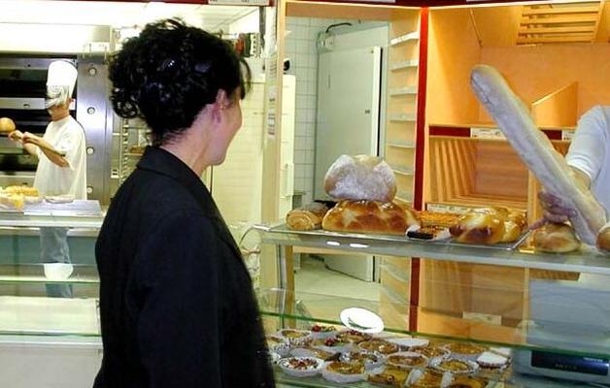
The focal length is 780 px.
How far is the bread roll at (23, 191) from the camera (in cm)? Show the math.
Edge pixels: (3, 188), (39, 194)
True size ≈ 16.2 cm
Apparent size = sqrt((39 - 3)^2 + (194 - 188)^2) = 36 px
Distance from the camera = focal length * true size / apparent size = 780 * 16.2 / 36 = 351.0 cm
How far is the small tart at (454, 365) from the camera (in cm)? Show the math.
Edge pixels: (431, 360), (477, 369)
True size ≈ 10.4 cm
Apparent size = sqrt((477 - 431)^2 + (369 - 360)^2) = 47 px
Distance from the camera = focal length * true size / apparent size = 780 * 10.4 / 47 = 172.6 cm
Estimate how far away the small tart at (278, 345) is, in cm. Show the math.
Edge pixels: (267, 344), (290, 345)
True size ≈ 5.4 cm
Apparent size = sqrt((290 - 267)^2 + (345 - 344)^2) = 23 px
Distance from the camera = focal length * true size / apparent size = 780 * 5.4 / 23 = 183.1 cm
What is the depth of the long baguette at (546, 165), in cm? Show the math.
Edge pixels: (474, 67), (597, 231)
True size ≈ 39.5 cm
Apparent size = sqrt((597 - 474)^2 + (231 - 67)^2) = 205 px
Distance from the camera = focal length * true size / apparent size = 780 * 39.5 / 205 = 150.3 cm
